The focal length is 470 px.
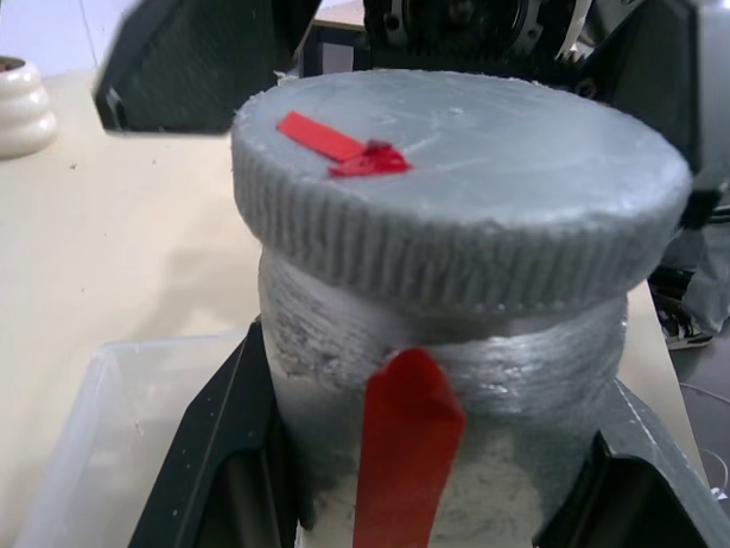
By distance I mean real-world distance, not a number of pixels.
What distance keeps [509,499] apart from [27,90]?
1.947 ft

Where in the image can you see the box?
(133, 398)

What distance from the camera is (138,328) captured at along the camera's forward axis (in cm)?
30.1

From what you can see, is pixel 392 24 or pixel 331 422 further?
pixel 392 24

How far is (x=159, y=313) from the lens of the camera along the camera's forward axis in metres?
0.315

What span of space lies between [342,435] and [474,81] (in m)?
0.055

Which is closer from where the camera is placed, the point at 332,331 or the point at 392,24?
the point at 332,331

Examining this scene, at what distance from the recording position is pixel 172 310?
0.318 m

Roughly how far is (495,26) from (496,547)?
119 mm

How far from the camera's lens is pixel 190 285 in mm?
341

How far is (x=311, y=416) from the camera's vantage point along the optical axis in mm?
58

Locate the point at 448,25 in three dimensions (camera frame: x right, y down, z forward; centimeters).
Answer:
(2.2, -6.5, 12.3)

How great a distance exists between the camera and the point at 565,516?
0.210 ft

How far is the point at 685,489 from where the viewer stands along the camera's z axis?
0.056 meters

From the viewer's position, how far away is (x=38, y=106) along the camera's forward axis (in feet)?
1.596

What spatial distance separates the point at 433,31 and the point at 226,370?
103mm

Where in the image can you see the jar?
(465, 443)

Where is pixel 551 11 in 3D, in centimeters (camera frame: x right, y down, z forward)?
(4.7, -6.6, 11.6)
